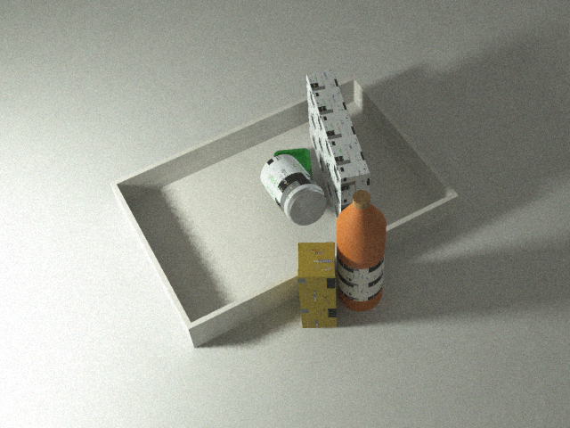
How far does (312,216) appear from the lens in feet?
5.463

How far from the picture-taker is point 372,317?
63.82 inches

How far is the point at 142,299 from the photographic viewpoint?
1678 mm

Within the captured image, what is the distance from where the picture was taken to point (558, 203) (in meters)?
1.750

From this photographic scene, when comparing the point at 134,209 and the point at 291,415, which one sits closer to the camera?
the point at 291,415

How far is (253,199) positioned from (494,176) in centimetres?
52.1

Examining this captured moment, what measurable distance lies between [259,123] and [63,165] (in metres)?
0.457

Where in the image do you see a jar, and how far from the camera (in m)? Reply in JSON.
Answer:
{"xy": [293, 190], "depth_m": 1.638}

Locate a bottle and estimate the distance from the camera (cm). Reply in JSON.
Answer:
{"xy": [360, 253], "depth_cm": 146.5}

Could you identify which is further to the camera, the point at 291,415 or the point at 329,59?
the point at 329,59

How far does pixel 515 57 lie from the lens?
6.584 feet

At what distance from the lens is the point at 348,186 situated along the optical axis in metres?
1.599

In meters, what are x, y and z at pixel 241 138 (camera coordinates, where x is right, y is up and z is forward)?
(-0.095, 0.166, 1.852)

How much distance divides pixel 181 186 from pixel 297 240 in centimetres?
29.5

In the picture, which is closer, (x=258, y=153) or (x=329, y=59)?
(x=258, y=153)

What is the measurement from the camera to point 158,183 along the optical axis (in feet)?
5.979

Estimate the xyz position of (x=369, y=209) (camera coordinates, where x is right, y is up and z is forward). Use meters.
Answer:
(0.142, 0.007, 1.418)

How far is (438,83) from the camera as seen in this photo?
6.473ft

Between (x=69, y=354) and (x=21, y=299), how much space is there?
0.172 metres
